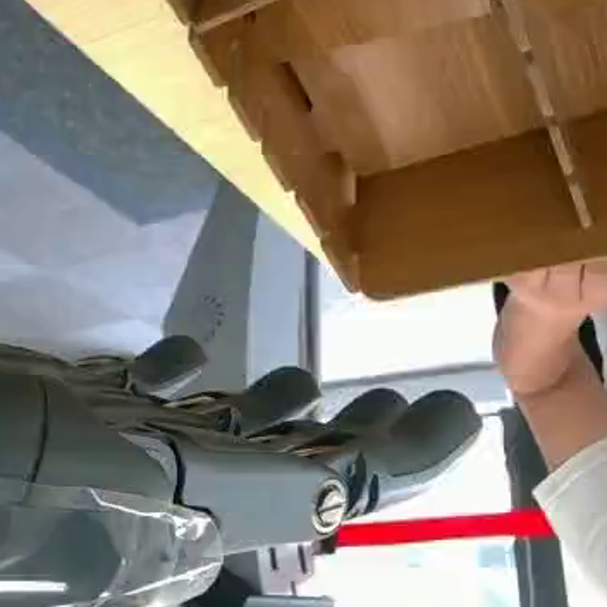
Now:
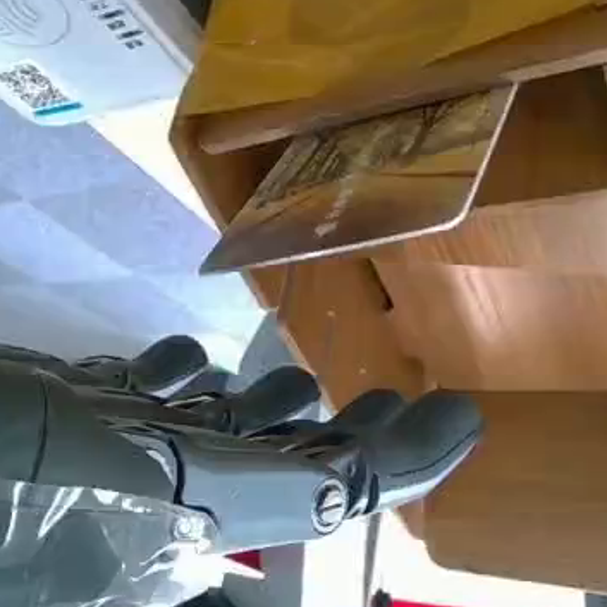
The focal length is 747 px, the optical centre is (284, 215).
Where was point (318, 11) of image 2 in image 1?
out of view
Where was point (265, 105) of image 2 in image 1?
out of view
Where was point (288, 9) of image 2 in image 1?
out of view
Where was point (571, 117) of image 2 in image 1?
out of view
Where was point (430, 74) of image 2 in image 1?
out of view
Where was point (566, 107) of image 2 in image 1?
out of view
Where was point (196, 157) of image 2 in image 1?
out of view
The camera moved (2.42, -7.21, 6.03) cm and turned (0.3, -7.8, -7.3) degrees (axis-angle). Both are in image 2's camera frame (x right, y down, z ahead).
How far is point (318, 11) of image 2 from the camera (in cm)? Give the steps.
In image 1: out of view, so can't triangulate
Depth by eye: about 18.1 cm
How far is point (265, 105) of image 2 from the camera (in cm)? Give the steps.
In image 1: out of view, so can't triangulate
Depth by eye: about 17.5 cm
